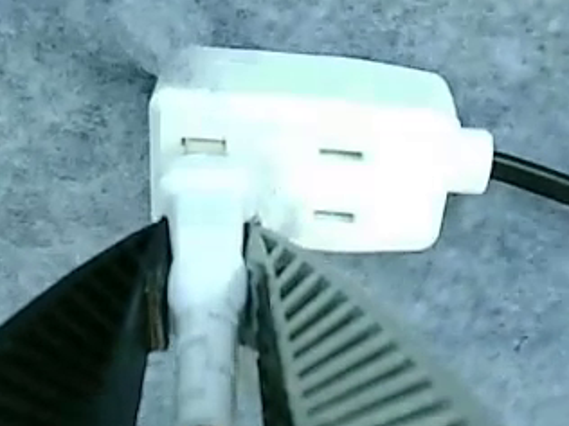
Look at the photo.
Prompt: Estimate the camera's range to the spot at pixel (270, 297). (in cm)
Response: It's 11.3 cm away.

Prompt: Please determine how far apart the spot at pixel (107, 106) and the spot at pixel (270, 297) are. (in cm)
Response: Roughly 7.4 cm.

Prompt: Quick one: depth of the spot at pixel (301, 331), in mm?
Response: Its depth is about 106 mm.

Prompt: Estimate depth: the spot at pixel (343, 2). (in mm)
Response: Somewhere near 158 mm.

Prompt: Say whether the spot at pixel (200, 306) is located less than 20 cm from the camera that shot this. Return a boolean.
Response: true

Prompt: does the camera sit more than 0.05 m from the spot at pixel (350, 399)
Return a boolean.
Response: true

